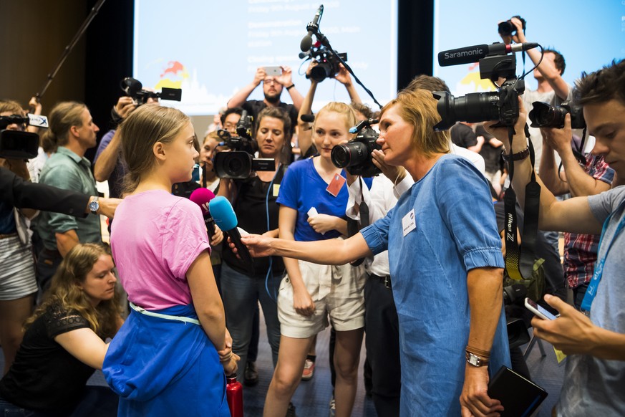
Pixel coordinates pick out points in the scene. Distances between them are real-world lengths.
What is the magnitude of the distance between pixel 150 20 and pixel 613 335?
597cm

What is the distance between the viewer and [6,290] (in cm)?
261

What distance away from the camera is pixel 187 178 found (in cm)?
158

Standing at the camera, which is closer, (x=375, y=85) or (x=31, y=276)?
(x=31, y=276)

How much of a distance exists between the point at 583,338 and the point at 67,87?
7284 mm

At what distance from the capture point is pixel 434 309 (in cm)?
139

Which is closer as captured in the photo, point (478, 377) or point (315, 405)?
point (478, 377)

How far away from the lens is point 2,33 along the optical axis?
18.5 feet

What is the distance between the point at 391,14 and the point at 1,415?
450cm

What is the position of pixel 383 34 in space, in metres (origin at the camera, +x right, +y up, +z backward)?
(0.68, 1.67, -5.09)

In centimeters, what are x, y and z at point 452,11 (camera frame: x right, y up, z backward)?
(130, 184, -495)

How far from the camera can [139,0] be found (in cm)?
604

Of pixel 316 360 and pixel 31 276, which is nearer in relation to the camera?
pixel 31 276

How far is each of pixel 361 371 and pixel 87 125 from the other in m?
2.25

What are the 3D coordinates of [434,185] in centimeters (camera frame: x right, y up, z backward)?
(33, 6, -143)

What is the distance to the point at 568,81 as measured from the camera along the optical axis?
434cm

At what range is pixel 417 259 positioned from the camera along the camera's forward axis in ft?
4.69

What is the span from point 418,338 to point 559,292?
1.67 metres

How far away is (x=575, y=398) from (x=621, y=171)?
1.77ft

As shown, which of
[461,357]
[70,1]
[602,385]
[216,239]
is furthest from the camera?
[70,1]

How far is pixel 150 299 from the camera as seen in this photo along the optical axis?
1.43m

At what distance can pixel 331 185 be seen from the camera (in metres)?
2.29

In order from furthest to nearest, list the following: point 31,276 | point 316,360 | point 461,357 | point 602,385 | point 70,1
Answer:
point 70,1 > point 316,360 > point 31,276 > point 461,357 > point 602,385
